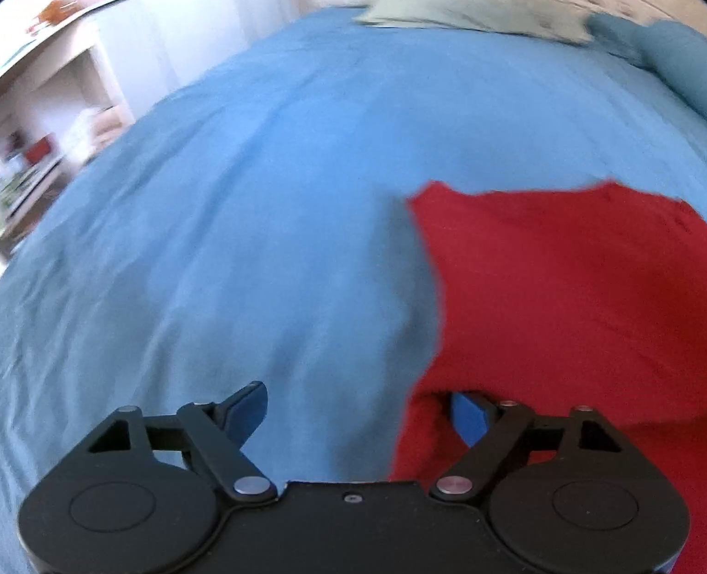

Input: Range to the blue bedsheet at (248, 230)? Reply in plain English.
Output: 23.9 cm.
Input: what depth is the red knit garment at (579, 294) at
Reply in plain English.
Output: Around 16.6 cm.
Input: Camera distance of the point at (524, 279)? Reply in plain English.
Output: Roughly 17.5 cm.
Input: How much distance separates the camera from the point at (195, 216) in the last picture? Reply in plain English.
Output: 25.9 cm, roughly.
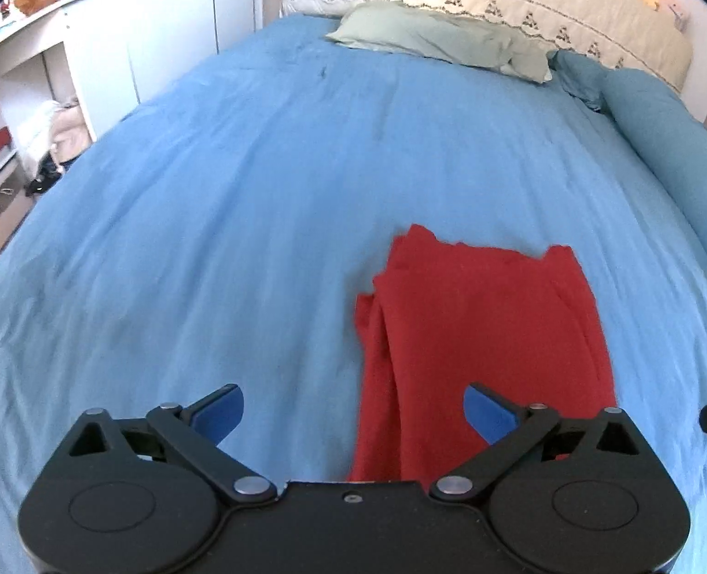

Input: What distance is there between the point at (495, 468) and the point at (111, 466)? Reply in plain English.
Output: Roughly 8.6 cm.
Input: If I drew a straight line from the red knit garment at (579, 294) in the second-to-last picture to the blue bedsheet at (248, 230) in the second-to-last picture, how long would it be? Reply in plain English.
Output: Close to 22.4 cm.
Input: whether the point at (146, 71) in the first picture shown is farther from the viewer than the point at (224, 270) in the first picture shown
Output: yes
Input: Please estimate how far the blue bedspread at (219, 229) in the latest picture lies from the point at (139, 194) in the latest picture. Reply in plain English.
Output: Best guess: 13.9 cm.
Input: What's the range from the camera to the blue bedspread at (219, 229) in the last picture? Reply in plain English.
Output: Its depth is about 32.7 cm.
